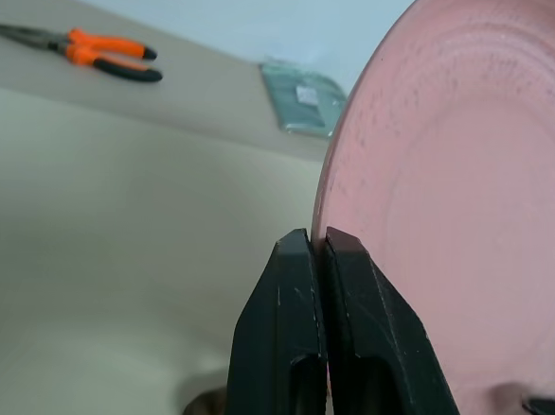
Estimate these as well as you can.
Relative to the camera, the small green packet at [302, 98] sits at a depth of 511 millimeters.
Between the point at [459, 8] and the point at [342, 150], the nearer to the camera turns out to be the point at [342, 150].
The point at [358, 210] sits 116 millimeters from the camera.
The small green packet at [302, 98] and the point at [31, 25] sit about 313 millimeters from each other.
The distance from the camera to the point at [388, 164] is 124 millimeters.
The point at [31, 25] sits 361 millimeters from the camera.
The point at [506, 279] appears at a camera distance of 153 millimeters.
